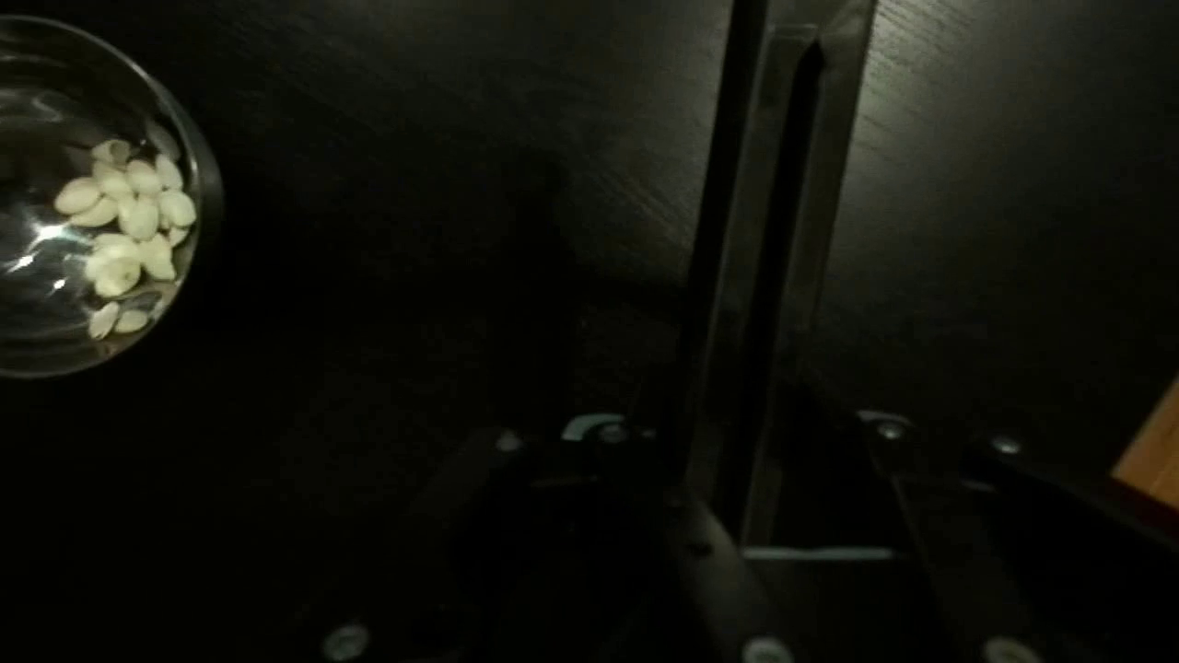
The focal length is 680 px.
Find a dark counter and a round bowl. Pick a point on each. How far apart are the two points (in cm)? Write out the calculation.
Dark counter: pixel (414, 139), depth ≈ 29.1 cm
Round bowl: pixel (38, 305), depth ≈ 27.2 cm
Difference in the image plane ≈ 16.3 cm
Depth difference = 29.1 − 27.2 = 1.9 cm
Total distance = √(difference in the image plane² + depth difference²) = √(16.3² + 1.9²) = 16.4 cm
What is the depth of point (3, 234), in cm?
27.2
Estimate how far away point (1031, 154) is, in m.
0.29
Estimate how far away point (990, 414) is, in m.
0.30
